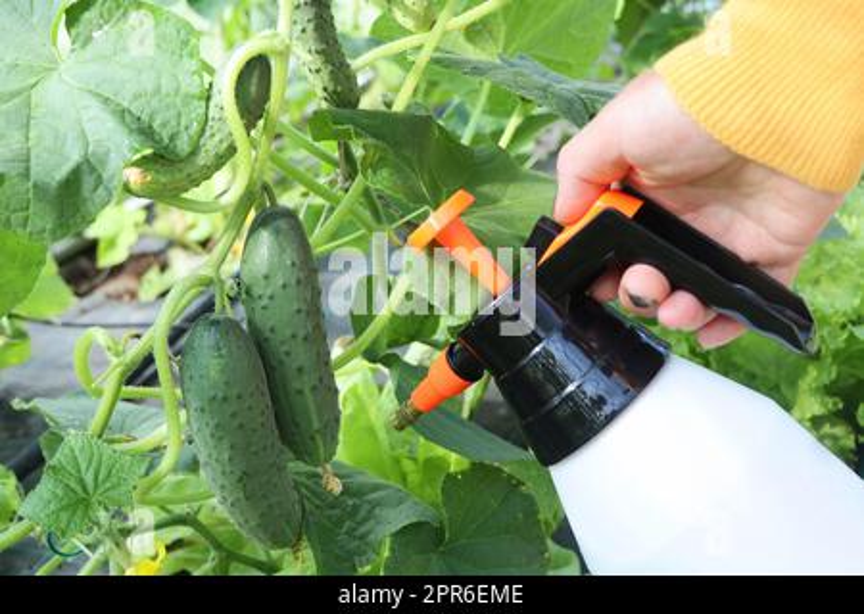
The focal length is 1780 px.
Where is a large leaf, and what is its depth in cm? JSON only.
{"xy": [442, 171], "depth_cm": 86.7}
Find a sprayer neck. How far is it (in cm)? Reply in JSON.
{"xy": [563, 365], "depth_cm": 68.9}
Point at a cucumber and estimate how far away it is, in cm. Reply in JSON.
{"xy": [290, 334], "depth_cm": 73.3}
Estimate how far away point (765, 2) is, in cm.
76.3
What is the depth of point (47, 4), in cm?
75.7
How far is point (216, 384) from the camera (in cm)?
72.1
